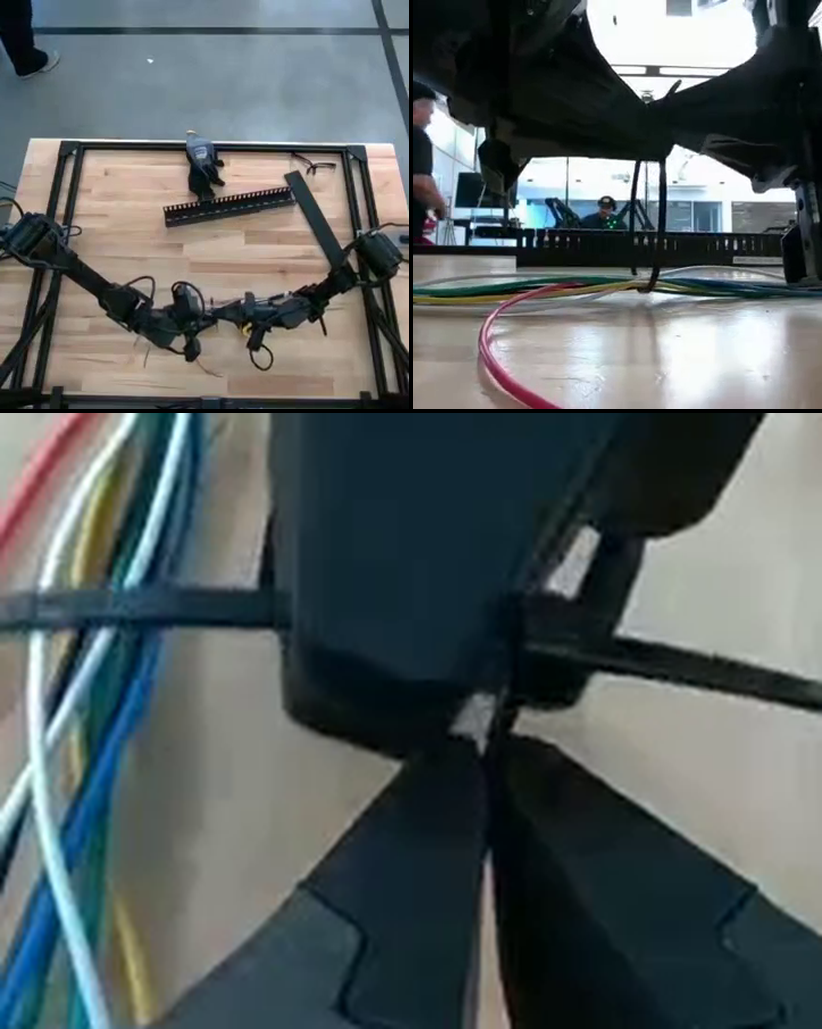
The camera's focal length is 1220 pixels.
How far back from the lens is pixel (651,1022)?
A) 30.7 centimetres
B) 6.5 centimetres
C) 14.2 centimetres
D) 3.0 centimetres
B

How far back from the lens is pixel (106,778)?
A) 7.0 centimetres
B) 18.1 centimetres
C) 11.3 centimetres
B

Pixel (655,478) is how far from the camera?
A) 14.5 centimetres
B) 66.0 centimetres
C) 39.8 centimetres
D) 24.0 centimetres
A

